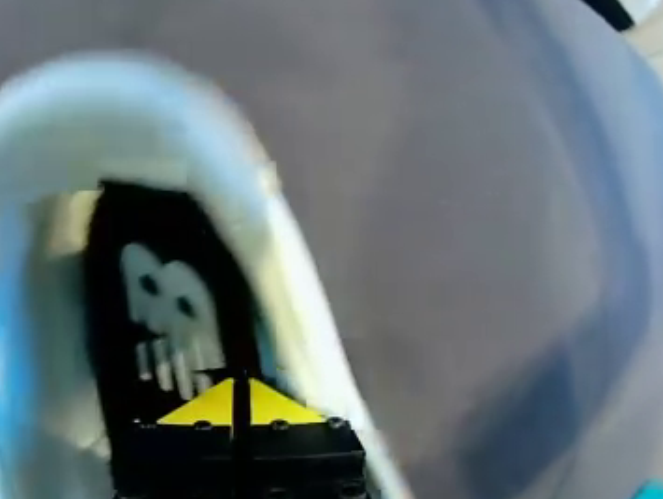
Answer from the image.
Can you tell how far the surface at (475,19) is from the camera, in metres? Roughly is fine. It's roughly 0.25 metres from the lens.
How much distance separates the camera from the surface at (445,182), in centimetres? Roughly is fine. 21 centimetres, roughly.
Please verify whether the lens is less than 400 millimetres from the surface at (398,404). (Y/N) Y
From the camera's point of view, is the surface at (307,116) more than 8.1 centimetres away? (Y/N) Y
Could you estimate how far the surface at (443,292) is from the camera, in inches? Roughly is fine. I'd say 8 inches.
